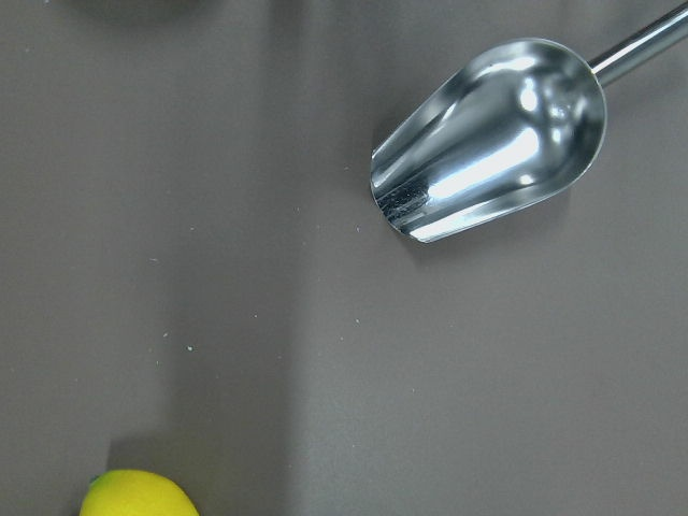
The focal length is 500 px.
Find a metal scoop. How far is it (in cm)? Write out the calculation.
Position in the image: (510, 131)
Edges: (503, 44), (572, 183)
Apparent span = sqrt((572 - 503)**2 + (183 - 44)**2) = 155 px
Real span ~ 9.4 cm
Depth = focal length * real span / apparent span = 500 * 9.4 / 155 = 30.3 cm
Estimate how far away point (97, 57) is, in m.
0.34
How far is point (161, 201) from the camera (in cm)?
34.5
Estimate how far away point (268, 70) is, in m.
0.34
